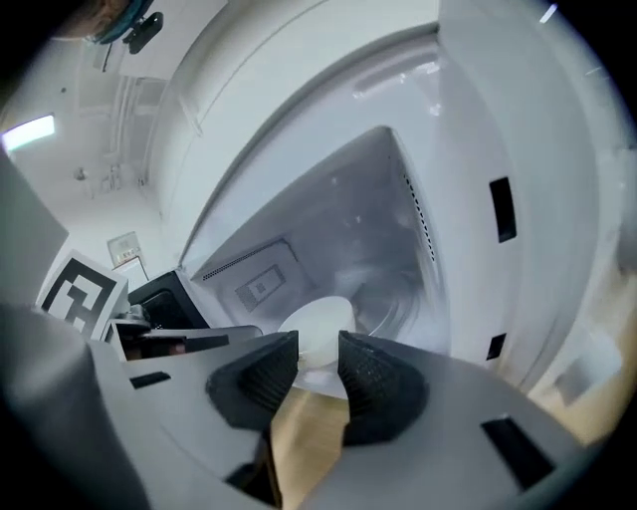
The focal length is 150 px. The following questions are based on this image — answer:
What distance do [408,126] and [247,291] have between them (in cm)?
32.5

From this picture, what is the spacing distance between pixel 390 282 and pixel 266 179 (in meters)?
0.26

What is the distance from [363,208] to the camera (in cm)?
28.9

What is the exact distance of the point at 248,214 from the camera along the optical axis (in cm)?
8.4

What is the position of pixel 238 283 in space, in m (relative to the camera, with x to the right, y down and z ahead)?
(-0.157, 0.055, 0.271)

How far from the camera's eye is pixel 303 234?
374mm

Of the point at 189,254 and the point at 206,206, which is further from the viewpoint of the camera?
the point at 189,254

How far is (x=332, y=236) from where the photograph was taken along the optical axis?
348 millimetres

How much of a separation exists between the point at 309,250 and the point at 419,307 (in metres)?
0.28

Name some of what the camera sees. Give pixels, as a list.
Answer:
- bowl (316,328)

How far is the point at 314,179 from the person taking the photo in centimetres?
6.8

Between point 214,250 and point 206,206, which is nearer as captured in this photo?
point 206,206

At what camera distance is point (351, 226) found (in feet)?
1.05

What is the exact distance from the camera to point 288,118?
52 mm

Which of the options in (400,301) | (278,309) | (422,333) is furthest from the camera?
(278,309)

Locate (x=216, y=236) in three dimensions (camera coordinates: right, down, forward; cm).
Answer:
(-8.3, -1.5, 10.7)

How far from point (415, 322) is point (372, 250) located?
0.614 ft

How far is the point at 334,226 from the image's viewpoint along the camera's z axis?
1.100 ft
